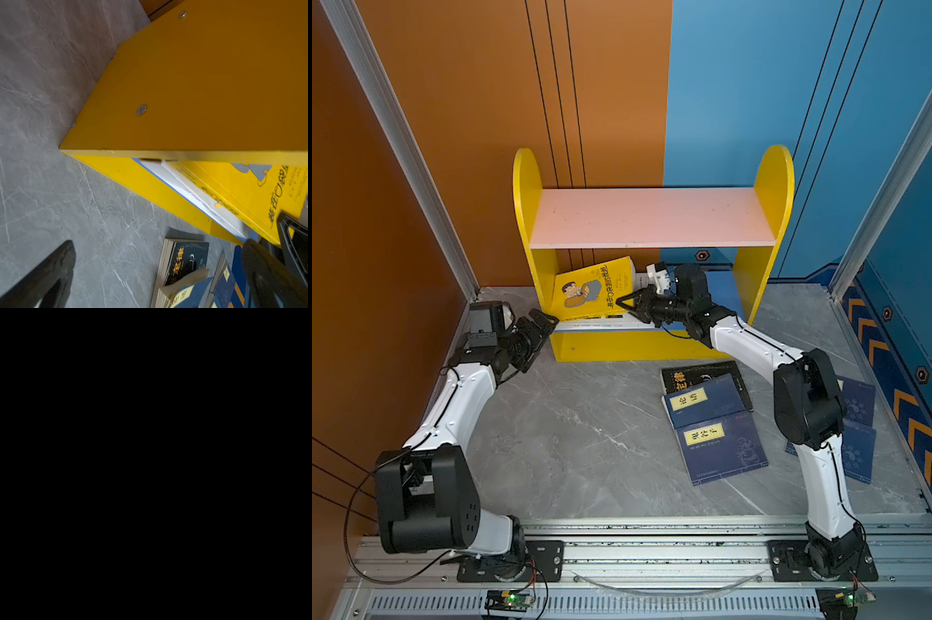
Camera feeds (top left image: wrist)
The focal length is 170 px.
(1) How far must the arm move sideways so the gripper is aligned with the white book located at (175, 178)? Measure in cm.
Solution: 1.5 cm right
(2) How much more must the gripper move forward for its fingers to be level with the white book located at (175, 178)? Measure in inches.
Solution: Approximately 2.3 in
